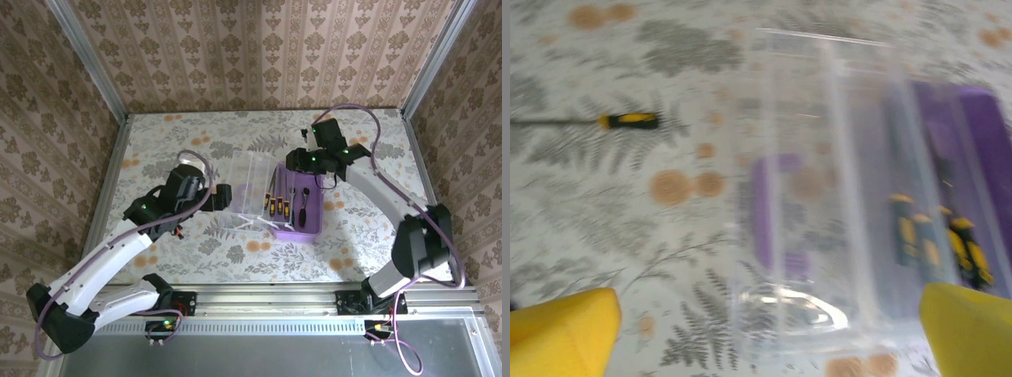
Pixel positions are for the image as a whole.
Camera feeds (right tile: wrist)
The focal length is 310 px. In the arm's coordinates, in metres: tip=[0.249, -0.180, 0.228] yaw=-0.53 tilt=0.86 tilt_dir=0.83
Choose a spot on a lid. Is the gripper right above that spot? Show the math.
Lid: pixel (824, 157)
Spot straight below the gripper: (716, 308)
Gap right in the picture ≈ 0.119 m
Gap up in the picture ≈ 0.167 m
Picture right, in the arm's axes = (cos(yaw), sin(yaw)) = (cos(-0.53), sin(-0.53)) = (0.863, -0.506)
Picture up, in the arm's axes = (-sin(yaw), cos(yaw)) = (0.506, 0.863)
Move = gap right × picture right + gap up × picture up = 0.119 × (0.863, -0.506) + 0.167 × (0.506, 0.863) = (0.187, 0.084) m
Target = tip + move = (0.249, -0.180) + (0.187, 0.084) = (0.436, -0.096) m
Length of the move = √(0.187² + 0.084²) = 0.205 m
Lined up (within 0.02 m)? 0.205 ≥ 0.02, so no
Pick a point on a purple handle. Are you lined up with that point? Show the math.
Purple handle: pixel (761, 213)
Spot straight below the gripper: (716, 308)
Gap right in the picture ≈ 0.043 m
Gap up in the picture ≈ 0.093 m
Picture right, in the arm's axes = (cos(yaw), sin(yaw)) = (cos(-0.53), sin(-0.53)) = (0.863, -0.506)
Picture up, in the arm's axes = (-sin(yaw), cos(yaw)) = (0.506, 0.863)
Move = gap right × picture right + gap up × picture up = 0.043 × (0.863, -0.506) + 0.093 × (0.506, 0.863) = (0.084, 0.059) m
Target = tip + move = (0.249, -0.180) + (0.084, 0.059) = (0.333, -0.121) m
Length of the move = √(0.084² + 0.059²) = 0.103 m
Lined up (within 0.02 m)? 0.103 ≥ 0.02, so no
